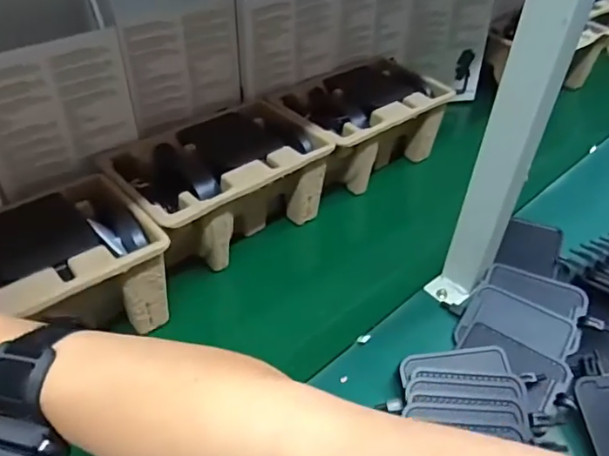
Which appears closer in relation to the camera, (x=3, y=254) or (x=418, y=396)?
(x=418, y=396)

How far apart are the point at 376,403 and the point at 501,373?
0.11m

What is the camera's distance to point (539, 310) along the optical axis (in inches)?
20.47

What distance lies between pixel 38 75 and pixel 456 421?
1.561ft

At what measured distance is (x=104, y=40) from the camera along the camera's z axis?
1.666 ft

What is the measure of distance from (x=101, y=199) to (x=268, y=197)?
0.18 meters

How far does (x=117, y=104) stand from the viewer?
0.55 m

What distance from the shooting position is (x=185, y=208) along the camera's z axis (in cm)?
49.1

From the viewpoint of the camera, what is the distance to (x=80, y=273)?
42.1cm

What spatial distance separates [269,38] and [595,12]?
0.71 meters

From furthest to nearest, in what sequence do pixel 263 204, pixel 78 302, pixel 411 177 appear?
pixel 411 177
pixel 263 204
pixel 78 302

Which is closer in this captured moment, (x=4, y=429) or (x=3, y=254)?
(x=4, y=429)

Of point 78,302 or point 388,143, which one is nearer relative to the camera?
point 78,302

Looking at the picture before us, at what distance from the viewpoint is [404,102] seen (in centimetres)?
67.3

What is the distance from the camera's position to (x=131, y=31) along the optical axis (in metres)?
0.55

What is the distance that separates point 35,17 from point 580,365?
2.164ft

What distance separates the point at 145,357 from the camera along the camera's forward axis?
0.877ft

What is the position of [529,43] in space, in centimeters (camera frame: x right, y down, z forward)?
(17.2, -14.2, 39.5)

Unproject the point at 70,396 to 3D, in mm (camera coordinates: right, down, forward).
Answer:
(-121, 87, 269)

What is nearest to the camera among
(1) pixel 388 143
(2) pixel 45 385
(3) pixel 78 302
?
(2) pixel 45 385

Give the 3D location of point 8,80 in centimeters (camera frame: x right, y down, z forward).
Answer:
(-26.2, -13.0, 46.3)

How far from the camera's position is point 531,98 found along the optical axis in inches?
16.18

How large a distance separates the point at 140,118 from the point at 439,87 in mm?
404
